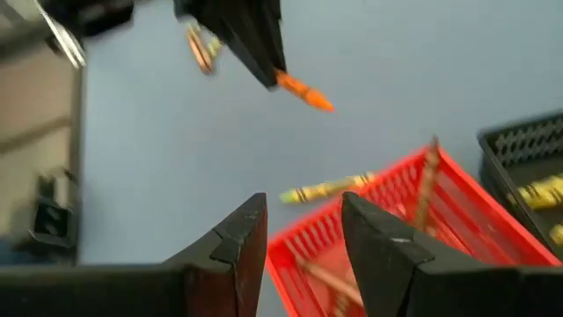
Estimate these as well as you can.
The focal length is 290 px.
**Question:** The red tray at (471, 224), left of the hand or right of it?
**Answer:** right

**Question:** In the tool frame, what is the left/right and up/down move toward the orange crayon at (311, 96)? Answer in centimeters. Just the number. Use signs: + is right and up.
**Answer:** (0.8, 3.1)

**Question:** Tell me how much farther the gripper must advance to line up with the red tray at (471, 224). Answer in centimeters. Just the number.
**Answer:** 8.2

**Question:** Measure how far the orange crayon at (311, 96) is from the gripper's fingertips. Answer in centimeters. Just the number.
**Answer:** 7.7

